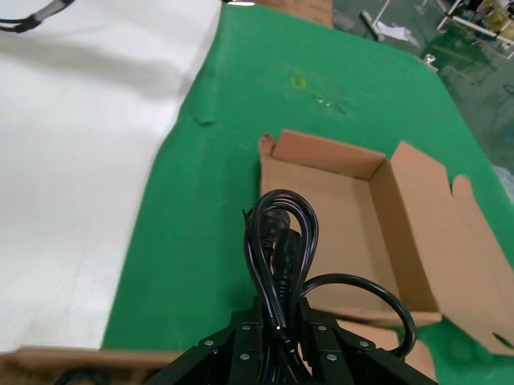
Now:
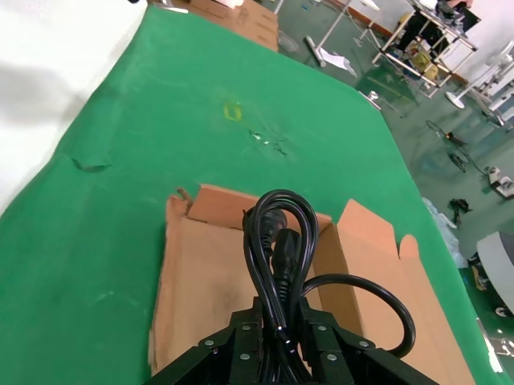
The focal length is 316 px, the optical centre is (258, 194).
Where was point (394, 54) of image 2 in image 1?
[464, 17]
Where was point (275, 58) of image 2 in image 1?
[333, 36]
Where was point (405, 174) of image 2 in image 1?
[462, 127]
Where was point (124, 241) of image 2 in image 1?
[230, 172]
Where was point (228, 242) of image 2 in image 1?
[303, 176]
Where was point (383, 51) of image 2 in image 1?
[450, 15]
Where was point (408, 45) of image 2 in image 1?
[480, 4]
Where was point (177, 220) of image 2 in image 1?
[265, 158]
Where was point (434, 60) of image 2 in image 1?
[512, 16]
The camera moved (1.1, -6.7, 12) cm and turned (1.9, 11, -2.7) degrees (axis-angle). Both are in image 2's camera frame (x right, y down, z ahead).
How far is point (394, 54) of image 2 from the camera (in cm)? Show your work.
Match in image 1: (464, 17)
Lens distortion: small
Corrected for the turn = (464, 17) rotated by (-1.9, -11, 2.7) degrees = (391, 54)
Shift in x = 391 - 394 = -3 px, too small to triangulate
Estimated depth ≈ 413.5 cm
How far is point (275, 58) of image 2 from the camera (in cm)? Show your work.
Match in image 1: (333, 36)
Lens distortion: small
Corrected for the turn = (333, 36) rotated by (-1.9, -11, 2.7) degrees = (277, 55)
Shift in y = 55 - 58 = -3 px, too small to triangulate
Estimated depth ≈ 73.3 cm
